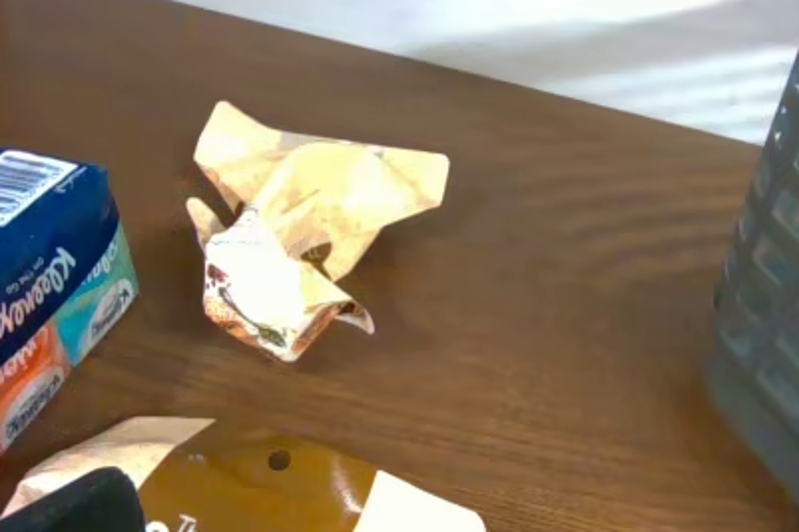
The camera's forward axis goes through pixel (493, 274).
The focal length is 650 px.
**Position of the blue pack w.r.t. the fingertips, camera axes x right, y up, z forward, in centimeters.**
(-17.2, 4.1, 13.0)

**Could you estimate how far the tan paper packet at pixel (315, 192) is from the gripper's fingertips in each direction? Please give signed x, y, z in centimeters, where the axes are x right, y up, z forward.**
(-8.9, 7.6, 23.5)

